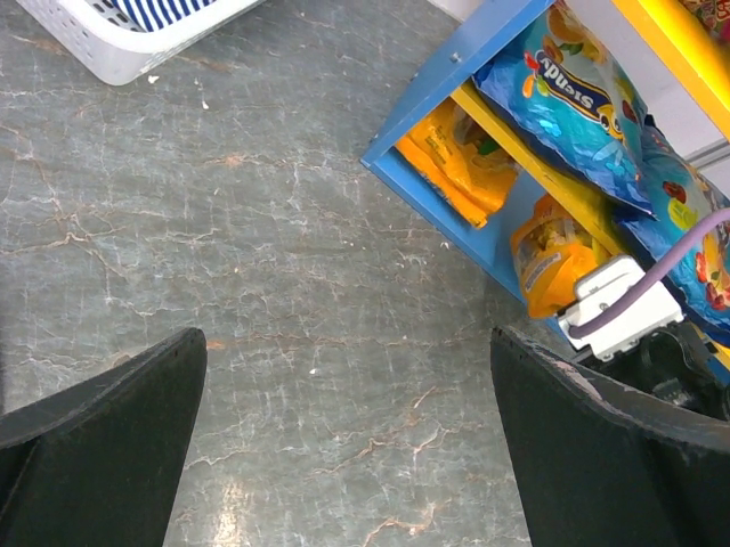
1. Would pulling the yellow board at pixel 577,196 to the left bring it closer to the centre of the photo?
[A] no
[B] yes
B
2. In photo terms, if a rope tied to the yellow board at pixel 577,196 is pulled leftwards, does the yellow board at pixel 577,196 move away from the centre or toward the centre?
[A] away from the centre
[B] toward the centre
B
